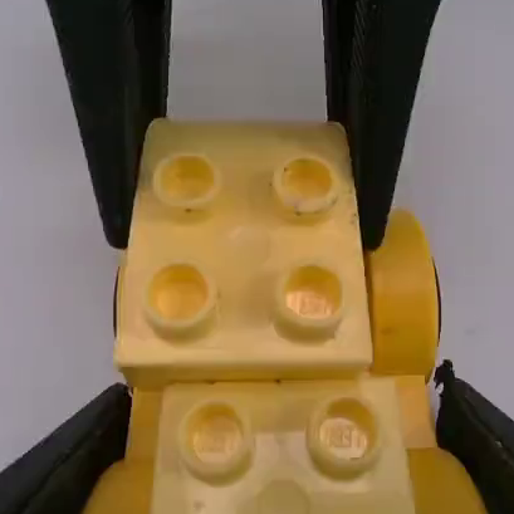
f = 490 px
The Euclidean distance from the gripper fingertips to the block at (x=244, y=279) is 4.2 centimeters.
